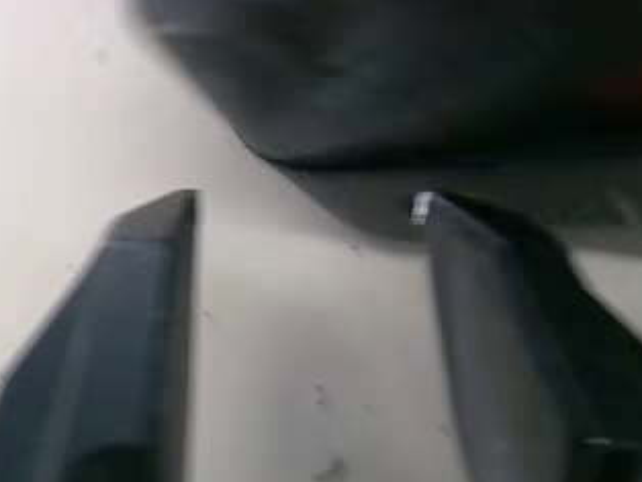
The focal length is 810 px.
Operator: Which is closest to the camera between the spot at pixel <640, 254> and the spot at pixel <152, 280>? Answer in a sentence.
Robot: Between the spot at pixel <152, 280> and the spot at pixel <640, 254>, the nearer to the camera turns out to be the spot at pixel <152, 280>.
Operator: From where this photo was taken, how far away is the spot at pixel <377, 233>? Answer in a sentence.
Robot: Along the camera's viewing axis, the spot at pixel <377, 233> is 0.121 m out.
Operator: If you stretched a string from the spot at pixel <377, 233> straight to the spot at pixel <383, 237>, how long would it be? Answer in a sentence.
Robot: The estimated distance from the spot at pixel <383, 237> to the spot at pixel <377, 233> is 0.001 m.
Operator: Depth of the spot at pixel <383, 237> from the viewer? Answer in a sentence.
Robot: The distance from the camera to the spot at pixel <383, 237> is 0.120 m.
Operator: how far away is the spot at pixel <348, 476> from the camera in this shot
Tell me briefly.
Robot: The depth of the spot at pixel <348, 476> is 0.100 m.
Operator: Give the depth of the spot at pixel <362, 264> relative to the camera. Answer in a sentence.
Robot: From the lens, the spot at pixel <362, 264> is about 0.119 m away.
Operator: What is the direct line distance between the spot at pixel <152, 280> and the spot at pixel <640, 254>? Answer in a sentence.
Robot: The segment joining the spot at pixel <152, 280> and the spot at pixel <640, 254> has a length of 0.065 m.
